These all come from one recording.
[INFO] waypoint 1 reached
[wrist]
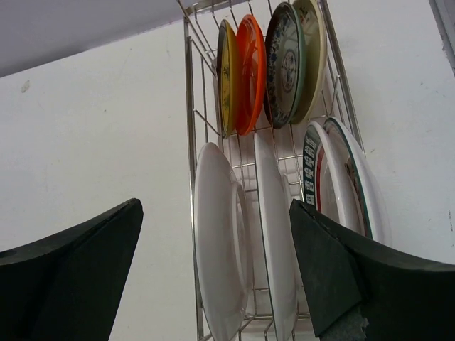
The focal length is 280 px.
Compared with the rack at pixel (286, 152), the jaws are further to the left in the image.
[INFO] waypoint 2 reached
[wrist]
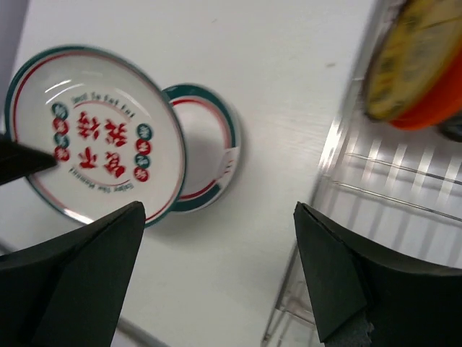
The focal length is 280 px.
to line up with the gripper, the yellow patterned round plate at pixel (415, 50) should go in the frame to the left.
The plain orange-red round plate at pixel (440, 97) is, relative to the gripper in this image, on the right.
